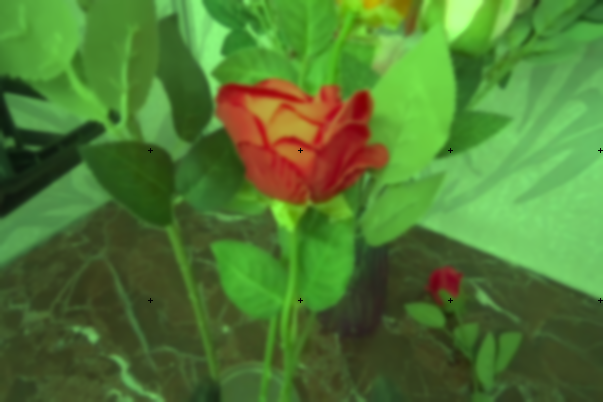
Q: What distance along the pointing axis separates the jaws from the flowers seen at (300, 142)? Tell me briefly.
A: 2.7in from the fingertips.
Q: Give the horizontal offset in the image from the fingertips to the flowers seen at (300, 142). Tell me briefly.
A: For the flowers seen at (300, 142): 0.2in right.
